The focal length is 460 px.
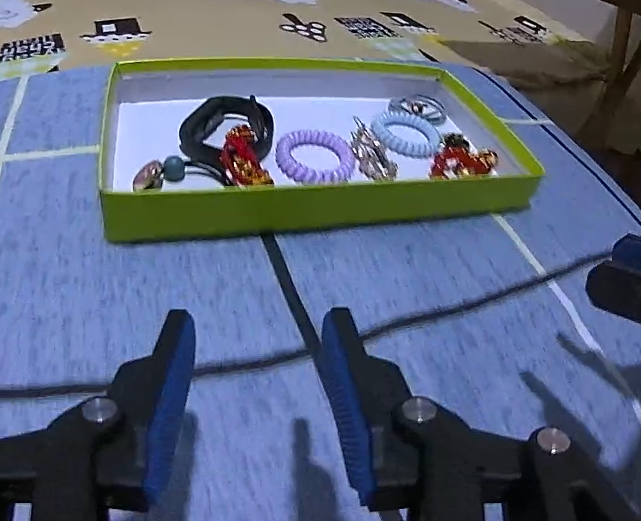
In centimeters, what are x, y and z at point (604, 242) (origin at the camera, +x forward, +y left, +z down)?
(29.8, -21.5, -0.6)

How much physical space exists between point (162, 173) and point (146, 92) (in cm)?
10.1

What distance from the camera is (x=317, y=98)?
35.4 cm

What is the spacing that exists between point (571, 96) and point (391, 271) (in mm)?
734

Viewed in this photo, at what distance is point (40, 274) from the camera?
192mm

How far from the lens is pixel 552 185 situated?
1.105 ft

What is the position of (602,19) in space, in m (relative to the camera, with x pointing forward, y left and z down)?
(1.018, -0.855, -0.649)

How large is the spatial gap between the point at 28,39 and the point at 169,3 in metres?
0.27

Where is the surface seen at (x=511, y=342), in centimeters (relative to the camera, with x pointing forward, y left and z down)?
(22.1, -9.9, 4.4)

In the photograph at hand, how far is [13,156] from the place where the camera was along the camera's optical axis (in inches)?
9.57

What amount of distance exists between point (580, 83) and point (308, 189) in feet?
2.66

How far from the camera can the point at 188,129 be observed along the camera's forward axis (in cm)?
26.4

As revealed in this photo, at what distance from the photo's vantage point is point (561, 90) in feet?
2.38

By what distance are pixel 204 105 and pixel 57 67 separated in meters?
0.32

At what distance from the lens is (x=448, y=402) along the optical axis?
0.629 ft

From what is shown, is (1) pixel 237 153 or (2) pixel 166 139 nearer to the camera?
(1) pixel 237 153

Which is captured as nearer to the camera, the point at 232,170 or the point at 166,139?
the point at 232,170

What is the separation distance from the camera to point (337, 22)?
72.1 cm

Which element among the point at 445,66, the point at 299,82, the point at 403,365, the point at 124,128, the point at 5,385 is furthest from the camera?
the point at 445,66

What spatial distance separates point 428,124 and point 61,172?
267mm

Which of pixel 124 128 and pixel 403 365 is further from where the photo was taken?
pixel 124 128

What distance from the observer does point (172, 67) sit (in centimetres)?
30.1

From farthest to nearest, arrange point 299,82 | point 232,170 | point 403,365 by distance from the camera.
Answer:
1. point 299,82
2. point 232,170
3. point 403,365
